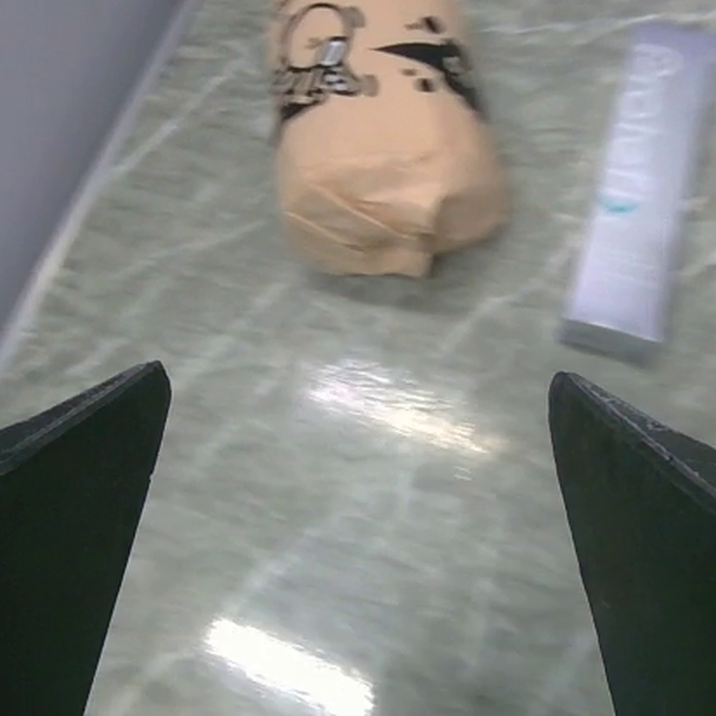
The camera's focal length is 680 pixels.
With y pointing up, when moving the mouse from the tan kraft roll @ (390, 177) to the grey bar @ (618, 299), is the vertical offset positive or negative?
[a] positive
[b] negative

b

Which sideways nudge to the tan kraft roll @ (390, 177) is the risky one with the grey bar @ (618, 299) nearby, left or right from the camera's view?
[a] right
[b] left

a

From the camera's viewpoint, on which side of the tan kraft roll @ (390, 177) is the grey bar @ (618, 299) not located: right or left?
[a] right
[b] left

b

